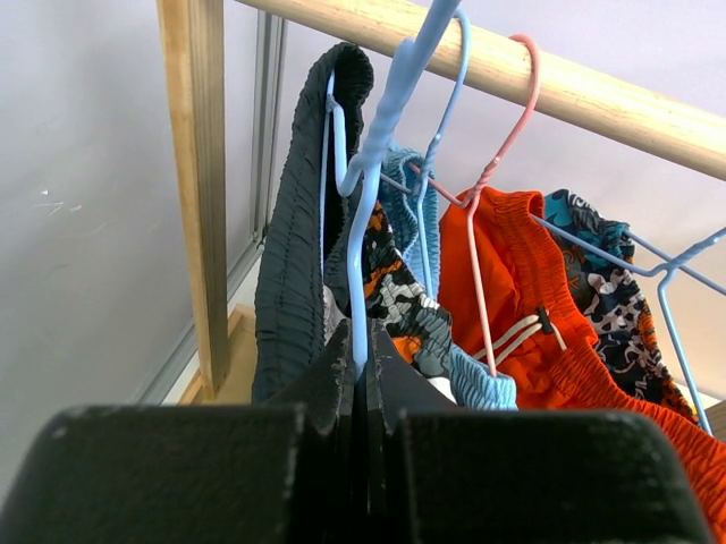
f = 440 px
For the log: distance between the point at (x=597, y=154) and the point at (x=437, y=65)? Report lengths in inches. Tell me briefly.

Between the point at (x=597, y=154) and the point at (x=437, y=65), the distance is 18.2 inches.

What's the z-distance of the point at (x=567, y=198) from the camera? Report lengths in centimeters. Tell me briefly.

The estimated depth of the point at (x=567, y=198) from the camera is 44.6 centimeters.

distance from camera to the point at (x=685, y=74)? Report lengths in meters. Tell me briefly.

The point at (x=685, y=74) lies at roughly 0.496 meters from the camera.

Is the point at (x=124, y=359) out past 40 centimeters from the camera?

Yes.

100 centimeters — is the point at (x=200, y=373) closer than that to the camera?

Yes.

